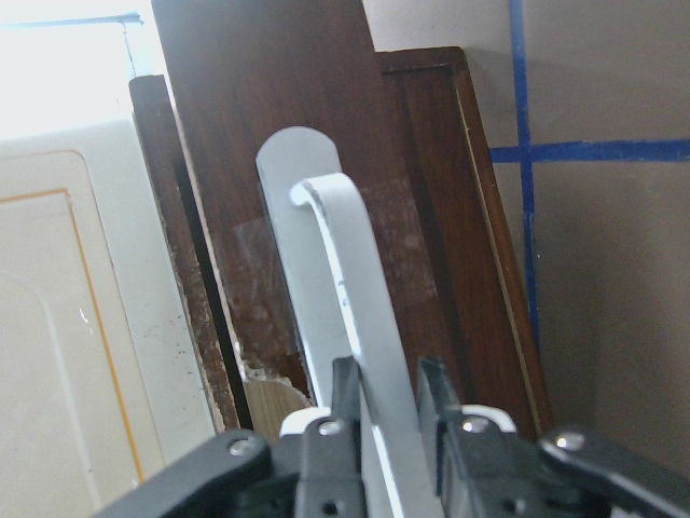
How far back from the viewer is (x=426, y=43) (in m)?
0.360

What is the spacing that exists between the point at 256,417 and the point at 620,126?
0.231 metres

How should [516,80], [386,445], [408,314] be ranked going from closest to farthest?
[386,445] → [408,314] → [516,80]

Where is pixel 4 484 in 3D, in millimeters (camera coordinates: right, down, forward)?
(-160, 104, 230)

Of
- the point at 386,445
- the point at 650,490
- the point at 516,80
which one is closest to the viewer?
the point at 650,490

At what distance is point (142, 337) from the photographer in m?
0.255

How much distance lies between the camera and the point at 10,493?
23.0 centimetres

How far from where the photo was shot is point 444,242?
0.312 metres

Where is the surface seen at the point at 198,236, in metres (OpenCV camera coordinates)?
(-0.080, -0.010, 0.262)

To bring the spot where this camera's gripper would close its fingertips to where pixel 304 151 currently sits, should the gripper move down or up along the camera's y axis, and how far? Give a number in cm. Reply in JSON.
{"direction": "up", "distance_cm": 7.6}

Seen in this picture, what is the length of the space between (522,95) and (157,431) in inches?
10.56

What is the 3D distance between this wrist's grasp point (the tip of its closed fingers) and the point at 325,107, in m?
0.105

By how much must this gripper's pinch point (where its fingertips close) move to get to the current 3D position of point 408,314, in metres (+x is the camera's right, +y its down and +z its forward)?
(0.010, -0.016, 0.043)

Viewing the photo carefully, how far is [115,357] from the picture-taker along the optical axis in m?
0.250

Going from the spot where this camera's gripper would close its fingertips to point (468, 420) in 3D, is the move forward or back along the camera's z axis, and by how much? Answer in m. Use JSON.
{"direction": "back", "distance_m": 0.047}

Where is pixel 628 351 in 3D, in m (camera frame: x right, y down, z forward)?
(0.146, 0.050, 0.268)

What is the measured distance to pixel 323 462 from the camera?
0.304 ft

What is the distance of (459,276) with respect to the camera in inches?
12.36

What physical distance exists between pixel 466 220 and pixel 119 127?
205 millimetres

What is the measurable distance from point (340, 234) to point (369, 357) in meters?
0.036

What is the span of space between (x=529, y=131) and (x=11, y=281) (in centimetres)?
28.1

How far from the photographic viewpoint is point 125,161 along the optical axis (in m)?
0.257

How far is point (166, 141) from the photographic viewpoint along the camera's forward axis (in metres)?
0.260

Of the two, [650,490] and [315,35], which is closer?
[650,490]

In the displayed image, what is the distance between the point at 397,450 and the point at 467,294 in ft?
0.601

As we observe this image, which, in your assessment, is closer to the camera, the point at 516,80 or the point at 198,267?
the point at 198,267

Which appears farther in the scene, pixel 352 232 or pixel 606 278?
pixel 606 278
